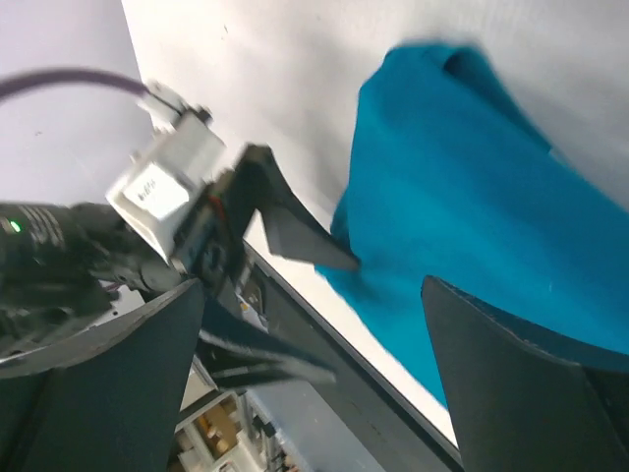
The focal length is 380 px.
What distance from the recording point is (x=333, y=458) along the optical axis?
0.602 meters

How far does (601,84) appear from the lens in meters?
0.159

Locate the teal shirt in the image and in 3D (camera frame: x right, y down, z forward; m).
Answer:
[472, 216], at (0.083, -0.011, 0.201)

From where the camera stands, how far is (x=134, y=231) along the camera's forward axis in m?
0.231

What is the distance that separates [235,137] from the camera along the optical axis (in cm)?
41.2

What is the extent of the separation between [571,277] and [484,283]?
1.84 inches

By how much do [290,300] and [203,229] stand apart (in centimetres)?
26.9

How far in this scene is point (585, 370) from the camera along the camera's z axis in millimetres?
60

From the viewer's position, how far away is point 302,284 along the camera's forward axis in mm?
435

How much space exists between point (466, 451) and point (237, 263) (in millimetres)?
191

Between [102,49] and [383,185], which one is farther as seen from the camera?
[102,49]

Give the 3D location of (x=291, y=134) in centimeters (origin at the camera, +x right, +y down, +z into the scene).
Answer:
(-2.0, -9.0, 33.4)

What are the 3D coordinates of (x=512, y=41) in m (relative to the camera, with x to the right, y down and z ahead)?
(0.092, -0.091, 0.177)

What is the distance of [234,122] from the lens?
0.401m

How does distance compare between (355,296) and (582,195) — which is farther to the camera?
(355,296)

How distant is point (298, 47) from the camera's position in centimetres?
28.4

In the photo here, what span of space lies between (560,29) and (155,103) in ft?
0.594
